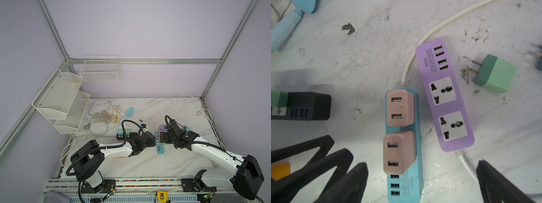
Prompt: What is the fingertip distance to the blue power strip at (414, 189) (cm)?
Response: 9.8

